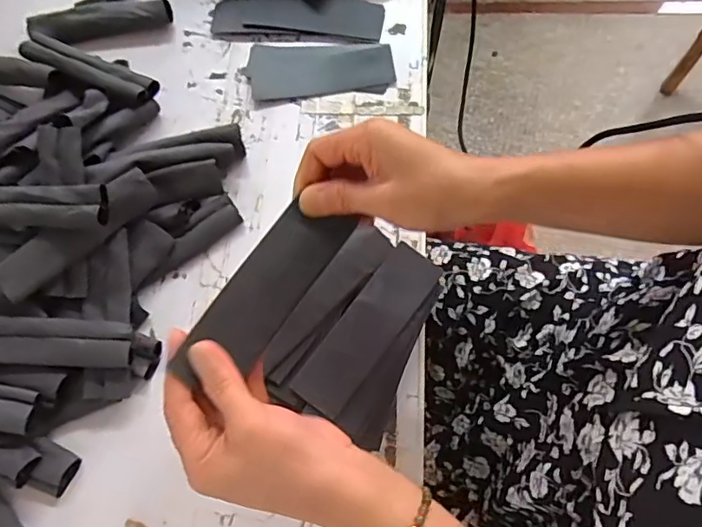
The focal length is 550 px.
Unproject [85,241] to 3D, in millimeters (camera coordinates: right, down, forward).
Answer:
(-228, -18, 477)

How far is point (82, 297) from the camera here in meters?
0.49

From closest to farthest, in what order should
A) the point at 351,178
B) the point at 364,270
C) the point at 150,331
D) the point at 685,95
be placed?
the point at 351,178 → the point at 364,270 → the point at 150,331 → the point at 685,95

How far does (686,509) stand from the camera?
0.23 m

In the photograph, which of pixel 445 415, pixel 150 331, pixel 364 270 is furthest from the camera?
pixel 445 415

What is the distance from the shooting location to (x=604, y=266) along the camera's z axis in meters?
0.57

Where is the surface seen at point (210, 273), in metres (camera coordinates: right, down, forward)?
(-0.132, 0.010, 0.519)

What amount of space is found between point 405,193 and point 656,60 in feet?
4.70

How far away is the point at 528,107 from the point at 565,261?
97.3cm

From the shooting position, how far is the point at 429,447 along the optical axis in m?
0.62

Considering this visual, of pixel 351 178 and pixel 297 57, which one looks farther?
pixel 297 57

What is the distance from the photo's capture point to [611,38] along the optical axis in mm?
1491

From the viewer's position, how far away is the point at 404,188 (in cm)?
33.5

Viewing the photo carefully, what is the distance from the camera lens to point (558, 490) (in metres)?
0.38

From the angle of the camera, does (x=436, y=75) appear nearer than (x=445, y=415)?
No

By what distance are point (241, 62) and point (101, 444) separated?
0.40 metres

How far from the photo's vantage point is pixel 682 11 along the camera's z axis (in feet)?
4.98

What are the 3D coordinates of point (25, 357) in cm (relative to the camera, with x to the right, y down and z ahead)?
(-27.4, 7.9, 46.5)

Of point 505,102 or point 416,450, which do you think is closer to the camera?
point 416,450

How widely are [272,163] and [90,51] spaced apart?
0.788ft

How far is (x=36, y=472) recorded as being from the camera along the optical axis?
1.501 ft

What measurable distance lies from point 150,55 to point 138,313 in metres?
0.29

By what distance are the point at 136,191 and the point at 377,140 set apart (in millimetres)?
252
